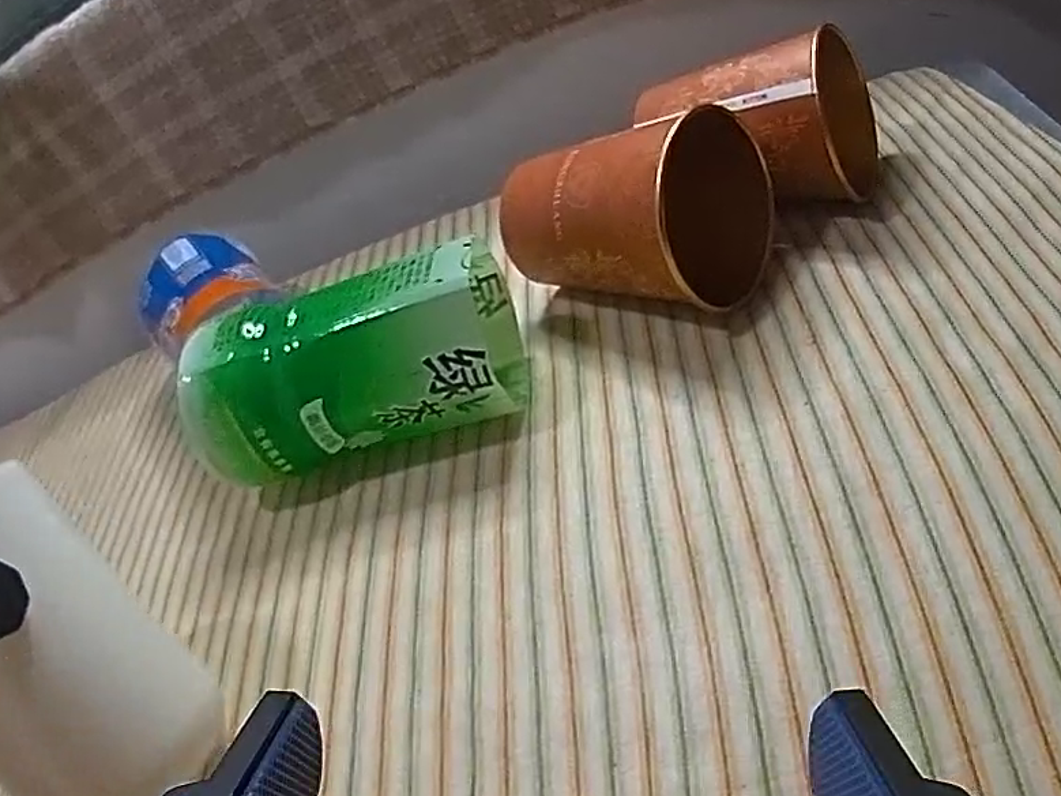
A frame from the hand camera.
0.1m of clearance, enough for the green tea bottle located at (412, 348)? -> yes
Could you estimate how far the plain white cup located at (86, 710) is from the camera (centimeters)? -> 18.4cm
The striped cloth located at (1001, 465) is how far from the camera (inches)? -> 8.2in
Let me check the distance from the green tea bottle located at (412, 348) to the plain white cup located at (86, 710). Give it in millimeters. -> 147mm
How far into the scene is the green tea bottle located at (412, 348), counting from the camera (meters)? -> 0.261m
